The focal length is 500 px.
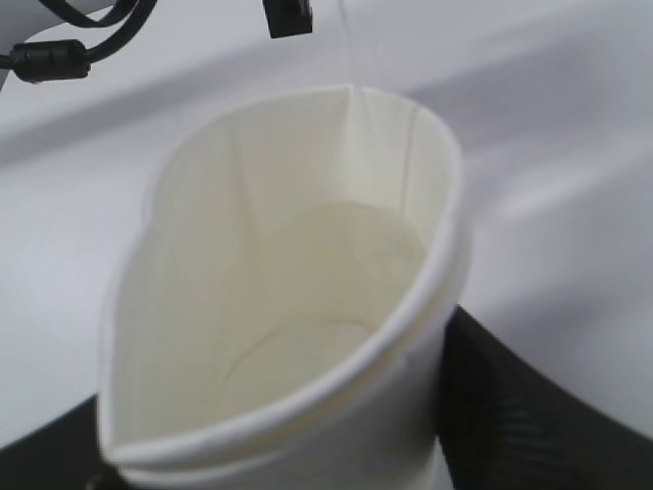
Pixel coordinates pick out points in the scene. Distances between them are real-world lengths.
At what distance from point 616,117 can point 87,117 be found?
40.0cm

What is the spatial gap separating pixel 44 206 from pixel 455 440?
0.340 metres

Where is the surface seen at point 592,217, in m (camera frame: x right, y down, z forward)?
(0.122, -0.004, 0.233)

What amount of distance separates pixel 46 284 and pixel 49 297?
0.012 meters

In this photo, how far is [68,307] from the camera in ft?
0.893

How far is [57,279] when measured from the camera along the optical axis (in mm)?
292

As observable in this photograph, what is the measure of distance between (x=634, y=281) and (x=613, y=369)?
0.140 ft

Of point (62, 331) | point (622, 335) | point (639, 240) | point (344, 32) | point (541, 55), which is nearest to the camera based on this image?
point (622, 335)

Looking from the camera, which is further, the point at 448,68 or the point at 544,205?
the point at 448,68

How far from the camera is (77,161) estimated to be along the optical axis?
0.385 metres

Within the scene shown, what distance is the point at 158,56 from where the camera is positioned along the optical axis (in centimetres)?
49.6

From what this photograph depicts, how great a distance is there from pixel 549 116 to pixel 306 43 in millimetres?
228

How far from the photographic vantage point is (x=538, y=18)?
372 mm

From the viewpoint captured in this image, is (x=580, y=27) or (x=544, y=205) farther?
(x=580, y=27)

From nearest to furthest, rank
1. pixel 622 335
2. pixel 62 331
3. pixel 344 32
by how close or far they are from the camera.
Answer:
pixel 622 335 → pixel 62 331 → pixel 344 32

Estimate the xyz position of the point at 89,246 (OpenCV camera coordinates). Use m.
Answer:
(-0.145, 0.012, 0.306)

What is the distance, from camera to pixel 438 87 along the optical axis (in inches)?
13.40

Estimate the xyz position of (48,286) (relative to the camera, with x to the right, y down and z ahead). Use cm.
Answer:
(-16.1, 3.4, 29.0)

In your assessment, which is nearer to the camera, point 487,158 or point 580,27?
point 487,158

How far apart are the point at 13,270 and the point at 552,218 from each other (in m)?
0.307

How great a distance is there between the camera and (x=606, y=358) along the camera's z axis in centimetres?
18.6

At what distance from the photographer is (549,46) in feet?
1.122

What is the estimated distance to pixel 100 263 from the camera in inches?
11.53
